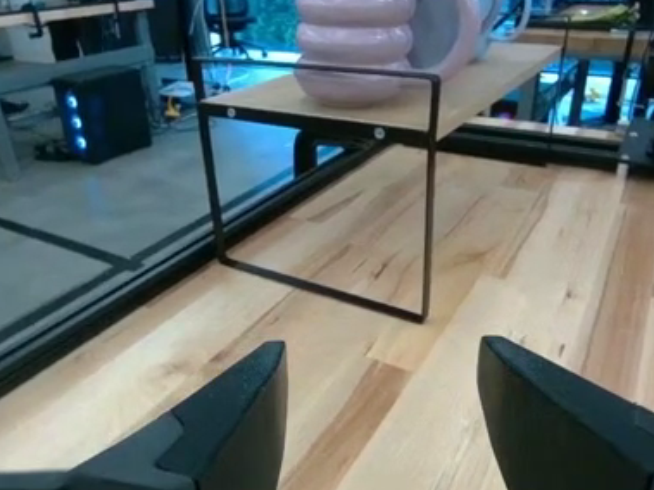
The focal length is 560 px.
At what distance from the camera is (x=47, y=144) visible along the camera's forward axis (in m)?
3.479

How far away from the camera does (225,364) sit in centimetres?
38.8

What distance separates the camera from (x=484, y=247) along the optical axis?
532 millimetres

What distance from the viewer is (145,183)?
3.098 metres

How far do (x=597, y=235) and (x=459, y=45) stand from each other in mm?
269

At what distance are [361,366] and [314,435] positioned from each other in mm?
70

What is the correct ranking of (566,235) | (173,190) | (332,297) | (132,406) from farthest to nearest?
(173,190) > (566,235) > (332,297) > (132,406)

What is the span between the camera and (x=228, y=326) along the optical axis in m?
0.429

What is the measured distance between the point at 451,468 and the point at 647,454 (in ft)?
0.865

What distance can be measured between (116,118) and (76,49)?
0.512 metres

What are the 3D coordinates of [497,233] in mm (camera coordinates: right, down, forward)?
(170, -11, 558)

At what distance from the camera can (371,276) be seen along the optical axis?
491mm

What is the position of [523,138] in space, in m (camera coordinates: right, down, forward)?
(0.270, -0.145, 0.773)

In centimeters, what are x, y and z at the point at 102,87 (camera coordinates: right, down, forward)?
(-130.2, -91.4, 327.3)

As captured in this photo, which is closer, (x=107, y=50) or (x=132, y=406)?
(x=132, y=406)

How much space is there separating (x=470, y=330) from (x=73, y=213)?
2722 mm

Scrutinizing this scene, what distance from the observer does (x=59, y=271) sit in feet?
7.398

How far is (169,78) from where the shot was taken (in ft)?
14.642

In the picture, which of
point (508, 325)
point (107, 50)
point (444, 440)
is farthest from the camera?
point (107, 50)

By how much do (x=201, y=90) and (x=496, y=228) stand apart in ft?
1.035

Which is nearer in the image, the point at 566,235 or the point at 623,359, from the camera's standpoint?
the point at 623,359

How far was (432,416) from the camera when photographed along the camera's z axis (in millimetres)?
338

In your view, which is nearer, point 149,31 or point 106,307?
point 106,307
